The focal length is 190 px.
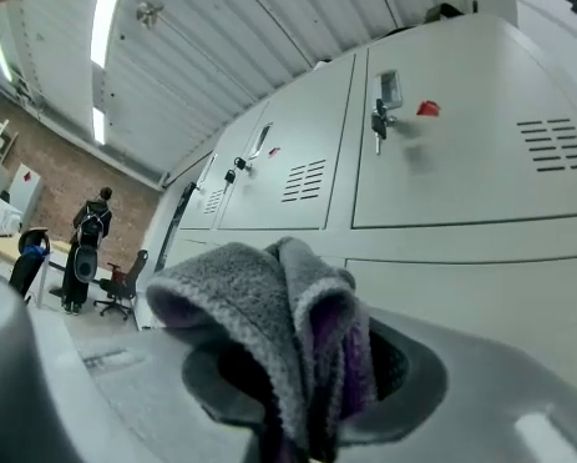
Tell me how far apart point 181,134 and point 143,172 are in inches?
83.50

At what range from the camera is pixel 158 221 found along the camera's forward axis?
3.559 meters

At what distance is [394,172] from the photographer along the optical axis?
16.6cm

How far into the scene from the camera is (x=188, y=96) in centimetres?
175.2

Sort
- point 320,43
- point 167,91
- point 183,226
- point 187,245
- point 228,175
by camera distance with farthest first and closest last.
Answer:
point 167,91 > point 320,43 > point 183,226 > point 187,245 > point 228,175

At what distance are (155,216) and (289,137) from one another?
15.622ft

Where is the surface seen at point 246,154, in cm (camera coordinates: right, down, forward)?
(-10.8, -18.8, 43.9)

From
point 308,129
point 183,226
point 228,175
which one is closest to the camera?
point 308,129

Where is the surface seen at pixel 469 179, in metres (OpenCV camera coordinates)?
(0.153, -0.041, 0.112)

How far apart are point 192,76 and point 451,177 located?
2338 millimetres

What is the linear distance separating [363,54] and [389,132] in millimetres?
282

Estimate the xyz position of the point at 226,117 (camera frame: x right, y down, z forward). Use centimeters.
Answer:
(-79.7, -134.8, 201.9)

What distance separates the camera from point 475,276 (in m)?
0.095

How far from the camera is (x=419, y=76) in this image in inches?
6.76

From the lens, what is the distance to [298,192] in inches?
10.05

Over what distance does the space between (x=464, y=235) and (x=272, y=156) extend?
326 mm

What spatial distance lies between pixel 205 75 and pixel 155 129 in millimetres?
1596

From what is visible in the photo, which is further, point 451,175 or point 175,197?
point 175,197

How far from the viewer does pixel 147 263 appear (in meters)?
3.363

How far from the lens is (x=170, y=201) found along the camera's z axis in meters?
3.610

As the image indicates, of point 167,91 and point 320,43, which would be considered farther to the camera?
point 167,91

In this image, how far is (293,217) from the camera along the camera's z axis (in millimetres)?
245
